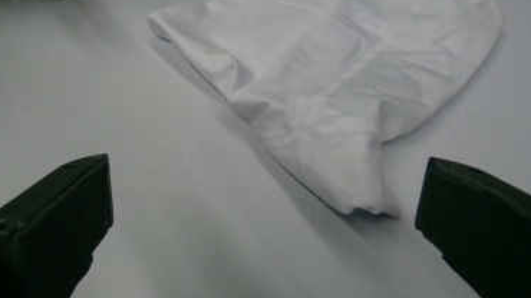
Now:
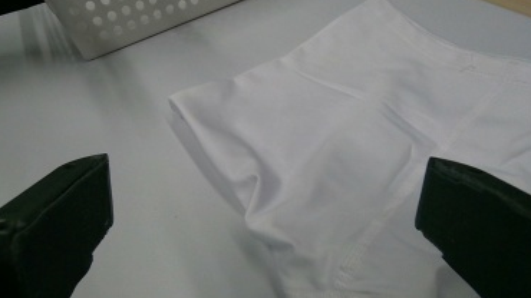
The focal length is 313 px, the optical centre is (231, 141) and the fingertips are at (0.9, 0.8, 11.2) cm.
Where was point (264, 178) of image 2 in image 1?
[239, 67]
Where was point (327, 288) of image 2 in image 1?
[298, 128]
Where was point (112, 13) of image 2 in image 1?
out of view
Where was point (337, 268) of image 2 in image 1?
[305, 111]
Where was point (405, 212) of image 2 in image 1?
[356, 80]
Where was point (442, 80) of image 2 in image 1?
out of view
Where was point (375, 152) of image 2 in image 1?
[332, 45]
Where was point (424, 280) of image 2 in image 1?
[370, 107]
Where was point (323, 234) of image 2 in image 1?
[292, 94]
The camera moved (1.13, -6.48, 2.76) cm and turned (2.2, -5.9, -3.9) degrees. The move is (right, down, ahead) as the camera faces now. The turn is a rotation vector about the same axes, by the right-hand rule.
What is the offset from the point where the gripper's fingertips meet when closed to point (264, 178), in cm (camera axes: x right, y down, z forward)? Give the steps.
Match in image 1: (239, 67)
Lens distortion: small
Without the rotation = (239, 67) rotated by (-2.2, 5.9, 3.9) degrees = (276, 81)
Shift in y = 81 - 178 = -97 px
Pixels from centre = 81 - 141 = -60 px
Depth = (focal length * move down - pixels from centre * move ahead) / shift = (313 * (-6.48) - (-60) * 2.76) / (-97) = (-2028.24 - (-165.6)) / (-97) = -1862.64 / (-97) = 19.2 cm
Right of the camera = (x - centre x) * depth / focal length = (264 - 231) * 19.2 / 313 = 2.0 cm
Down from the camera = (y - centre y) * depth / focal length = (178 - 141) * 19.2 / 313 = 2.3 cm
From the fingertips = (right, down, depth) - fingertips = (2.0, 2.3, 19.2) - (0.9, 0.8, 11.2) = (1.1, 1.5, 8.0) cm
If I closed now, would that point be between the fingertips? no
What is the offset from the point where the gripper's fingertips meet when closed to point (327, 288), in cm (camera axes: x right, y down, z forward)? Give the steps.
Match in image 1: (298, 128)
Lens distortion: small
Without the rotation = (298, 128) rotated by (-2.2, 5.9, 3.9) degrees = (333, 146)
Shift in y = 146 - 288 = -142 px
Pixels from centre = 146 - 141 = 5 px
Depth = (focal length * move down - pixels from centre * move ahead) / shift = (313 * (-6.48) - 5 * 2.76) / (-142) = (-2028.24 - 13.8) / (-142) = -2042.04 / (-142) = 14.4 cm
Right of the camera: about 4.5 cm
Down from the camera: about 6.9 cm
From the fingertips = (right, down, depth) - fingertips = (4.5, 6.9, 14.4) - (0.9, 0.8, 11.2) = (3.6, 6.1, 3.2) cm
If I closed now, would that point be between the fingertips? no
